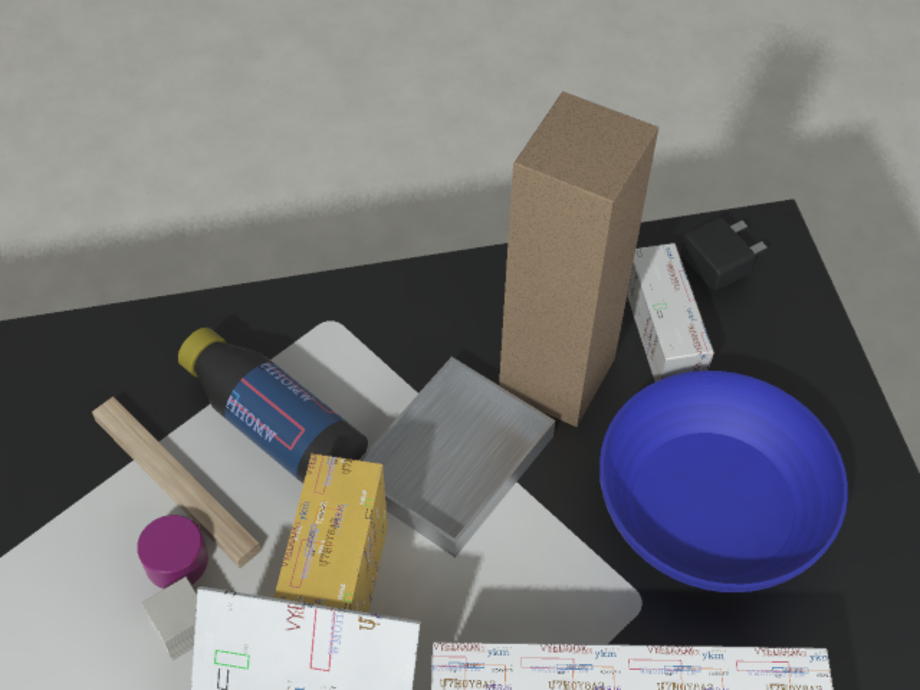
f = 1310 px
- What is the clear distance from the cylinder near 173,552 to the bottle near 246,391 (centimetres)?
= 6
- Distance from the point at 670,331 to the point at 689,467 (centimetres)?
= 9
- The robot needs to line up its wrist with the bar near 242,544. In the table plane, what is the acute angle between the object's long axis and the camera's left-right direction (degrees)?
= 45
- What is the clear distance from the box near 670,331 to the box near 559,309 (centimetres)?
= 2
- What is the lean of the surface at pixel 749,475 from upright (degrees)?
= 90
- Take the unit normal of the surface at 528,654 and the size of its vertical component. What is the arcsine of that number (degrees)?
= 90
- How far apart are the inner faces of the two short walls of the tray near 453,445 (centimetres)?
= 10
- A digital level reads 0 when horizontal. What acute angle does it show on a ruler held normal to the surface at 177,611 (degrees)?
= 90
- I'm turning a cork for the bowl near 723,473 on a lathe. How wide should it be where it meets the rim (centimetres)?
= 14
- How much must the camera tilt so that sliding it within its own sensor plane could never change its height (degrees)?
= 35
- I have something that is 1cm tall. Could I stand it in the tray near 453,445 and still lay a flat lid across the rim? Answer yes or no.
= yes
